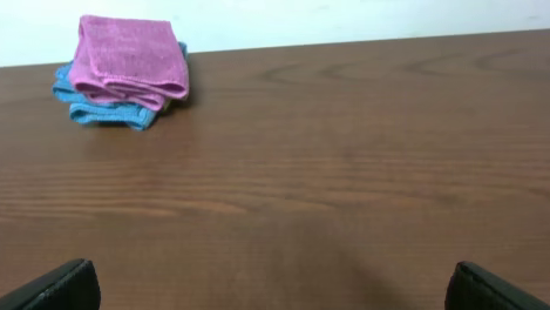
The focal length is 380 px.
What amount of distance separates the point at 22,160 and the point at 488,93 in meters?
0.543

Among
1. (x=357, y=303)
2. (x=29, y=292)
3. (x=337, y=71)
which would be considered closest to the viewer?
(x=29, y=292)

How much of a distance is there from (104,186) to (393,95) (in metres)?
0.342

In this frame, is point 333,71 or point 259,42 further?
point 259,42

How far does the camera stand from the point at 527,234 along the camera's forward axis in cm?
29.1

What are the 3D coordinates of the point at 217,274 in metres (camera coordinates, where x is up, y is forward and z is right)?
(-0.088, 0.285, -0.043)

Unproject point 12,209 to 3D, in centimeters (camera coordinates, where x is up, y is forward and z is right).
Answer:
(-5.2, 35.7, -25.1)

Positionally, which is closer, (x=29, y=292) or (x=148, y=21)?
(x=29, y=292)

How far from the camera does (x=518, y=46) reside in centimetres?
54.7

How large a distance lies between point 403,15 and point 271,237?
456 mm

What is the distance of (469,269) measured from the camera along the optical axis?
3.48 inches

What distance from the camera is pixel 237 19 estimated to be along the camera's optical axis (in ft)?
2.003

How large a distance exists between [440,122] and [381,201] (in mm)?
142

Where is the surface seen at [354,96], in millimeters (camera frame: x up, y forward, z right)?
(72, 470, 98)

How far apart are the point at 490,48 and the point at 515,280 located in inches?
15.74

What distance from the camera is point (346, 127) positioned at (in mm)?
419

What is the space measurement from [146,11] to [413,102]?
1.444 ft

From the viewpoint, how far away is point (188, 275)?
28.6 cm

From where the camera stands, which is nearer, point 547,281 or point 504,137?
point 547,281

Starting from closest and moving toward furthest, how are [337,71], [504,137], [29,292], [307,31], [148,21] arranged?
[29,292] < [504,137] < [148,21] < [337,71] < [307,31]

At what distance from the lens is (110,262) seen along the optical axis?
0.300 m

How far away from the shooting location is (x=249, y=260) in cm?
29.2

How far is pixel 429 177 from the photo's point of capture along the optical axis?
0.347 metres
